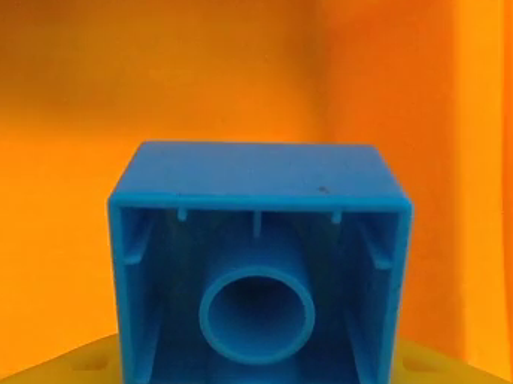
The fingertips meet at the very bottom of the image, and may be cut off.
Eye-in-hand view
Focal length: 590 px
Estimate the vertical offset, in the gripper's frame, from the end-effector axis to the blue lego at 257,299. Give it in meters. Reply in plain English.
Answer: Looking through the wrist camera, the vertical separation between the gripper's forward line and the blue lego at 257,299 is 0.024 m up.
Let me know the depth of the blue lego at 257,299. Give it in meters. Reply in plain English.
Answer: The camera is separated from the blue lego at 257,299 by 0.072 m.
